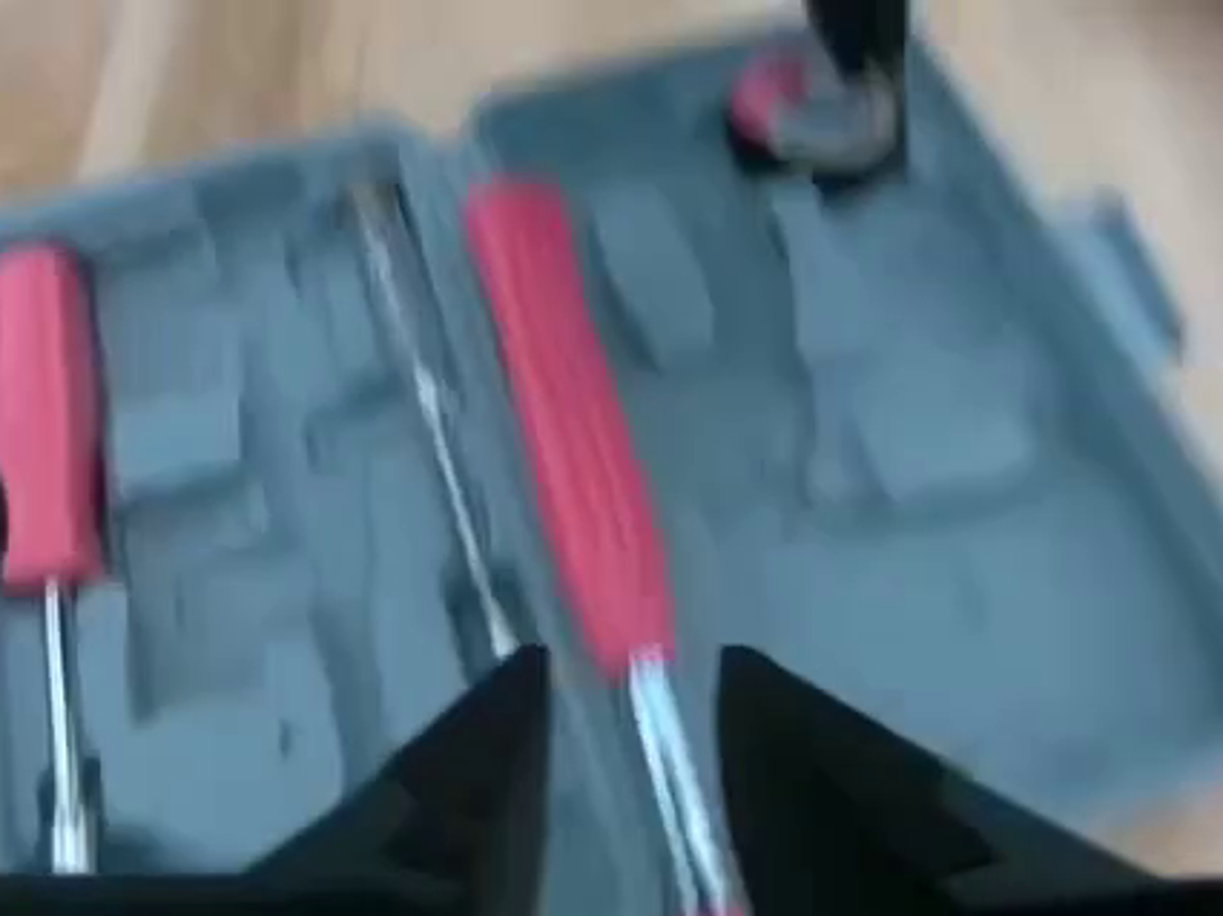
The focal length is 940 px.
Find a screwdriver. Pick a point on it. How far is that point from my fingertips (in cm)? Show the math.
Where the fingertips would meet: pixel (633, 680), depth ≈ 10.9 cm
Screwdriver: pixel (35, 297), depth ≈ 22.9 cm
Forward = object depth - fingertip depth = 22.9 - 10.9 = 12.0 cm
Right of the fingertips ≈ -13.6 cm
Down from the fingertips ≈ -7.4 cm
Distance = √(forward² + right² + down²) = √(12.0² + (-13.6)² + (-7.4)²) = 19.6 cm
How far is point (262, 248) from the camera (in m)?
0.242
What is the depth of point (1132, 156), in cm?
25.8
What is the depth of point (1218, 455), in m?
0.220
